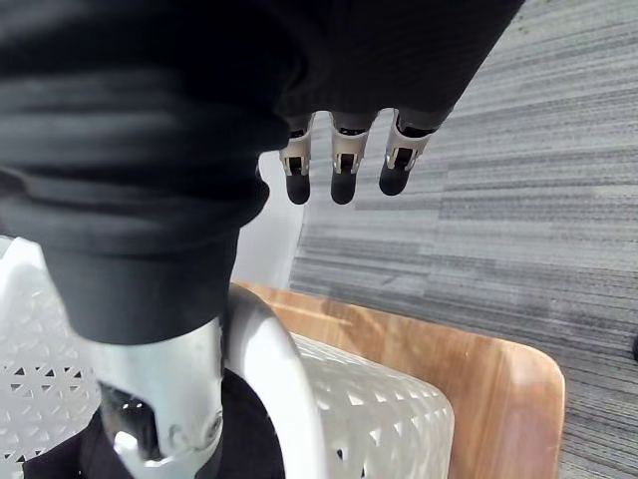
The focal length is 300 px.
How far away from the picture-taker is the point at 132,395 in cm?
5.8

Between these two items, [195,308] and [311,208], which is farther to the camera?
[311,208]

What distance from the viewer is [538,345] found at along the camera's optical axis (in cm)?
51.3

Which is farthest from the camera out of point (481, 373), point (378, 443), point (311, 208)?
point (311, 208)

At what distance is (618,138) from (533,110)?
15.7 centimetres

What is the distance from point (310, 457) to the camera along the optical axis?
60 millimetres

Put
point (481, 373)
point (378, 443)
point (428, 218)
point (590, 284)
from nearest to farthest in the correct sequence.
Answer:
point (378, 443)
point (481, 373)
point (590, 284)
point (428, 218)

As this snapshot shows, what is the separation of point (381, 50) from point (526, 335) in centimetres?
62.3

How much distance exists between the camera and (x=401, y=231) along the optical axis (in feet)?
2.378

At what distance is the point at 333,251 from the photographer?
82.4 cm

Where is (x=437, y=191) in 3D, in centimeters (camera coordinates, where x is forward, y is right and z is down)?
(69.9, 29.2, -13.5)

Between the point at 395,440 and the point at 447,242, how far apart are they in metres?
0.612

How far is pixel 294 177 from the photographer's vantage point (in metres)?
0.170

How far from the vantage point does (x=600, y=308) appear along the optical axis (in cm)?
48.0

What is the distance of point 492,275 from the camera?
58.4cm

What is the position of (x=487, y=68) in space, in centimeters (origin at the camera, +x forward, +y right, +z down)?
(70.4, 41.3, -42.2)

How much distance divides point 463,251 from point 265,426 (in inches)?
24.73

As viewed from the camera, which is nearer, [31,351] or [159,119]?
[159,119]

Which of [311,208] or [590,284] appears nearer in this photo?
[590,284]

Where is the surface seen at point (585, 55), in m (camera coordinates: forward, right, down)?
(0.589, 0.547, -0.386)

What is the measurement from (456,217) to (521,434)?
555mm

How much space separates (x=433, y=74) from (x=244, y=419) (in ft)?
0.350

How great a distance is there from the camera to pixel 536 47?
2.135ft
